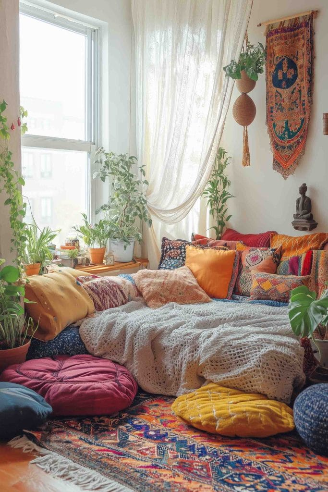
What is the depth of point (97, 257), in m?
4.26
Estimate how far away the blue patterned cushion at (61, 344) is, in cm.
295.7
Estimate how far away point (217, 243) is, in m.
4.11
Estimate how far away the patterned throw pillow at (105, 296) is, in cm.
338.7
